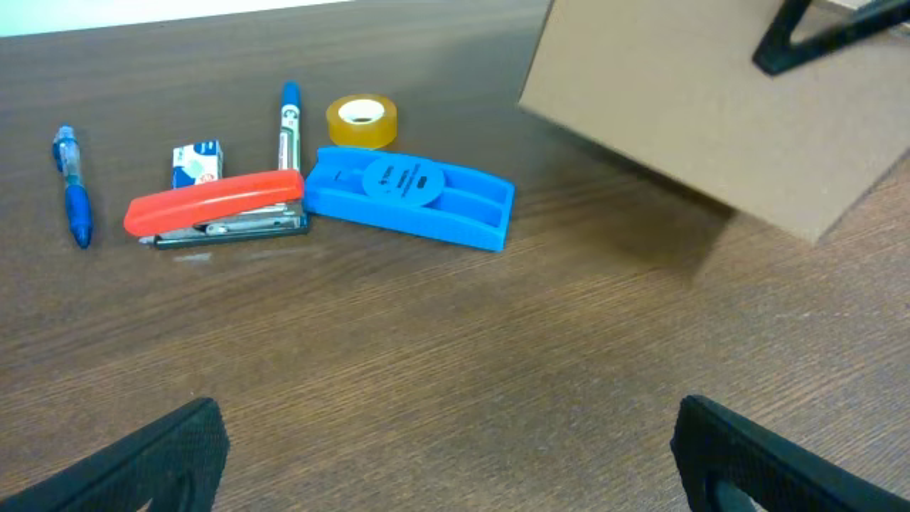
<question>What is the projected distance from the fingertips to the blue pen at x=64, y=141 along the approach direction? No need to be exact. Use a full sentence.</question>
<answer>The axial distance from the jaws to the blue pen at x=64, y=141 is 26 cm.</answer>
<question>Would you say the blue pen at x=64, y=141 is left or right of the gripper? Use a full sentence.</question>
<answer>To reach the blue pen at x=64, y=141, the hand has to go left.</answer>
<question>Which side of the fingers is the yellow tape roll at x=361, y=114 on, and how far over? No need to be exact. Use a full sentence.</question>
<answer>The horizontal offset in the image from the tool tip to the yellow tape roll at x=361, y=114 is 7 cm to the left.</answer>
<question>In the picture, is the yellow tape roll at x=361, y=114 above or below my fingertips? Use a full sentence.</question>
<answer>The yellow tape roll at x=361, y=114 appears above the fingertips in the picture.</answer>
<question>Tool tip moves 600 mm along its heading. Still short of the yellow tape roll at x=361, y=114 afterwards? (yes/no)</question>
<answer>no</answer>
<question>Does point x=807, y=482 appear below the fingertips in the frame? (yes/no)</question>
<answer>Yes.</answer>
